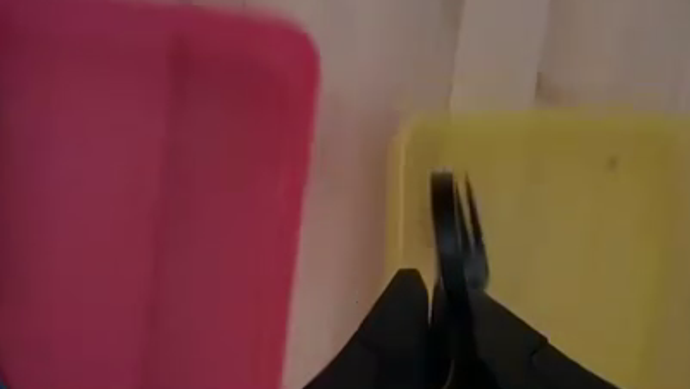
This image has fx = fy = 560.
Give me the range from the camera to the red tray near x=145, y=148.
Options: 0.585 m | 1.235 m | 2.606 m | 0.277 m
0.277 m
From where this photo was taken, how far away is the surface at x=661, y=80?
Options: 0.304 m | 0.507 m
0.304 m
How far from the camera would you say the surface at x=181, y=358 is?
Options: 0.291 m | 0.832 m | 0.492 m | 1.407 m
0.291 m
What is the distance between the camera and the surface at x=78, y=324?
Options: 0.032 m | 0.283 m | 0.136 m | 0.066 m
0.283 m
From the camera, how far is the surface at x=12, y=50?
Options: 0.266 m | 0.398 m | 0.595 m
0.266 m
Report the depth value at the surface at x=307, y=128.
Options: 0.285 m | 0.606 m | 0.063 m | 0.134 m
0.285 m
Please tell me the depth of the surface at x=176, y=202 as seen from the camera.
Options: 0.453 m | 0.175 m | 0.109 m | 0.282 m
0.282 m
